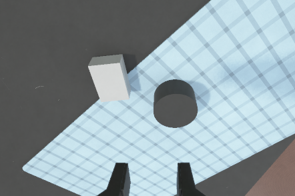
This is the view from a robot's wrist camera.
Laterally, the cap lies away from the gripper tips by 2 centimetres to the right.
Distance from the claw tips to the block is estimated at 13 centimetres.
Along where the gripper points, the separation between its tips and the cap is 12 centimetres.
